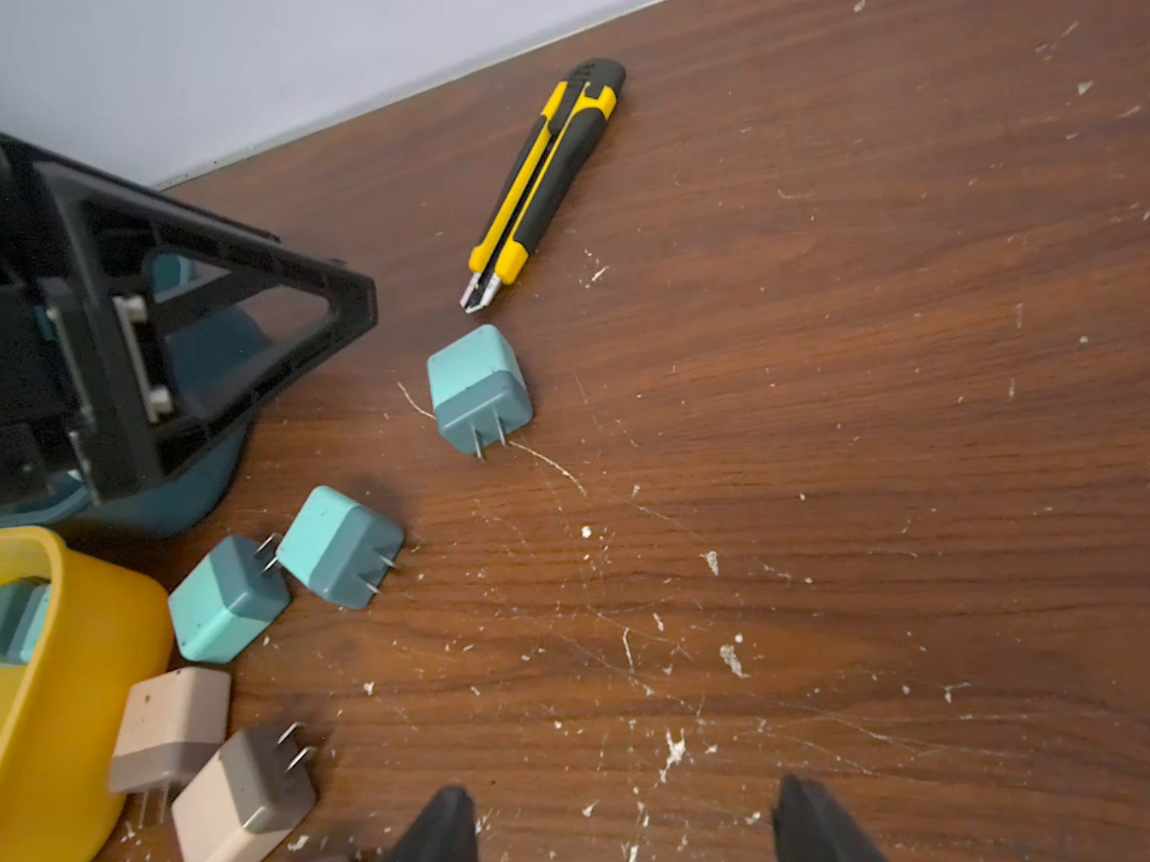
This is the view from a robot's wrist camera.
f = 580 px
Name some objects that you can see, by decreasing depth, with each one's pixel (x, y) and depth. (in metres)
yellow utility knife: [574, 117]; 0.356 m
teal power adapter: [235, 592]; 0.287 m
teal power adapter: [480, 396]; 0.280 m
teal power adapter: [341, 549]; 0.275 m

